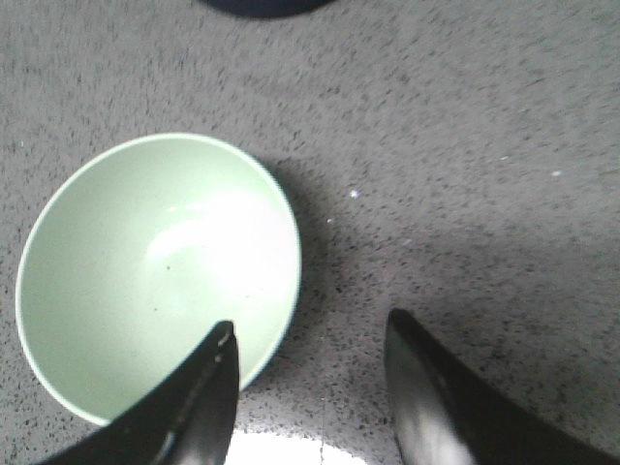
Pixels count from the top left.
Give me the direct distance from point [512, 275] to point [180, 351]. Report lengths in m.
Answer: around 0.178 m
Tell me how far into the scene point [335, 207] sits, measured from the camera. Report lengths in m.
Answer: around 0.268 m
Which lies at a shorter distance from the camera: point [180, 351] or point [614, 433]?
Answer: point [614, 433]
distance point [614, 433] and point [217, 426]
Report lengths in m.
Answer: around 0.206 m
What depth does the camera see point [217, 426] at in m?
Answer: around 0.090 m
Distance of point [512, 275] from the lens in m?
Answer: around 0.241 m
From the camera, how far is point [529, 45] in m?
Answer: around 0.278 m
